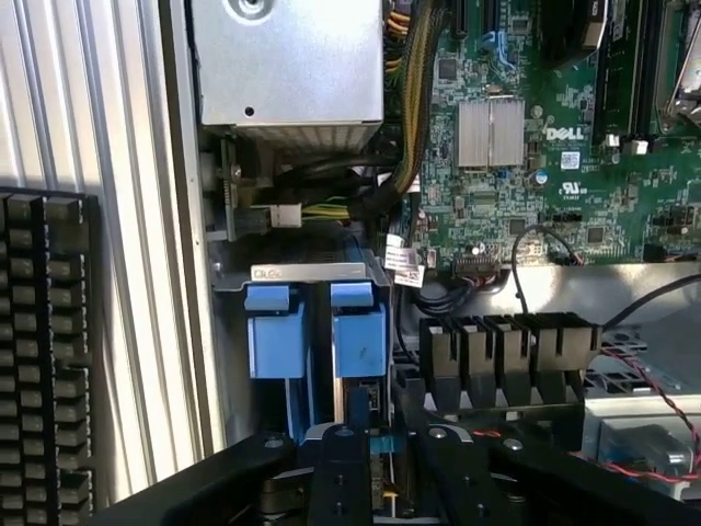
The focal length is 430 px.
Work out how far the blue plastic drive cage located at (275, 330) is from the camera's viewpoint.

I'd say 17.2 cm.

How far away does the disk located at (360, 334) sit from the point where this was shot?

Depth: 17.5 cm.

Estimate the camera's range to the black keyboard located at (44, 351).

I'd say 30.4 cm.

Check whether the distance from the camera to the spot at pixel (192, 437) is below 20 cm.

No.

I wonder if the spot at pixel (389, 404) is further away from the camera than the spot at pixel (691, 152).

No.

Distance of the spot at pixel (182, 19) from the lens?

It's 13.8 cm away.

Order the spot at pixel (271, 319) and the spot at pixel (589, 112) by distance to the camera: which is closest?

The spot at pixel (271, 319) is nearer.

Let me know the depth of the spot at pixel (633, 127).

It's about 28.2 cm away.

